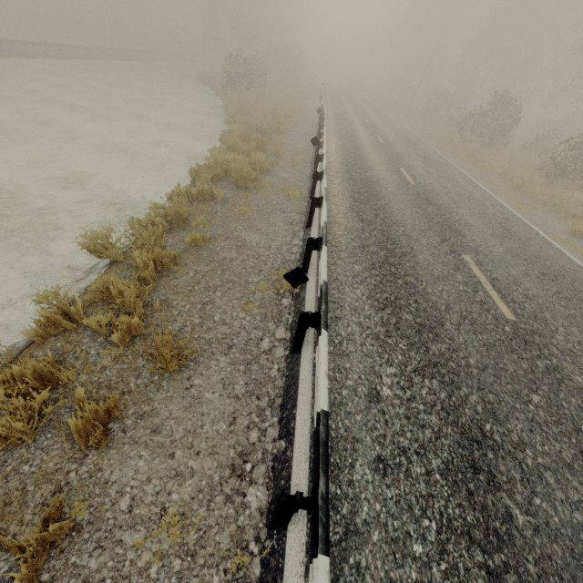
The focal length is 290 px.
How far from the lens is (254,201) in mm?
8406

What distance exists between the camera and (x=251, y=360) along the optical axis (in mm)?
4098

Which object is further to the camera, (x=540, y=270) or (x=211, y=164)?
(x=211, y=164)

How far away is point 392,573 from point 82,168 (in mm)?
12770

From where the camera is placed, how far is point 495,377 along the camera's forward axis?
411cm

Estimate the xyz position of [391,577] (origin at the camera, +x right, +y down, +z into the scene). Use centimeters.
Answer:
(81, 233, 238)

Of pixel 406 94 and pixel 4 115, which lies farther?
pixel 406 94

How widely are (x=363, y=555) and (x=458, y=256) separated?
20.7 feet

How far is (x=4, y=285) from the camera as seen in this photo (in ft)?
17.1

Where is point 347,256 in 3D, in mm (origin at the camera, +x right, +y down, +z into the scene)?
(1212, -759, 6305)

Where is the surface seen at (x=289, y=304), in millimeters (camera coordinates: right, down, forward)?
(-40, 230, 5078)

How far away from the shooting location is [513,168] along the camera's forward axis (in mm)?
17016

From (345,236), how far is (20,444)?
6433mm

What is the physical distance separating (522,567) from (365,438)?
1.56 meters

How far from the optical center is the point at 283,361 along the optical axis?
4129mm

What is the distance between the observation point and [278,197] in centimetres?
892

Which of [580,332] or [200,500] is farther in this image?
[580,332]

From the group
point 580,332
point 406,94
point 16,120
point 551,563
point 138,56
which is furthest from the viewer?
point 406,94

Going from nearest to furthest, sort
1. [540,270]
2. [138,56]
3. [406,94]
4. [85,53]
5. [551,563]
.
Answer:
[551,563], [540,270], [85,53], [138,56], [406,94]

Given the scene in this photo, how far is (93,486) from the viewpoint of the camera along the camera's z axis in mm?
2732

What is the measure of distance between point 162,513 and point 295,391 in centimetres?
176

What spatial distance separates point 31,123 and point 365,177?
49.5ft

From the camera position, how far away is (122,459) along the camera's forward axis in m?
2.94
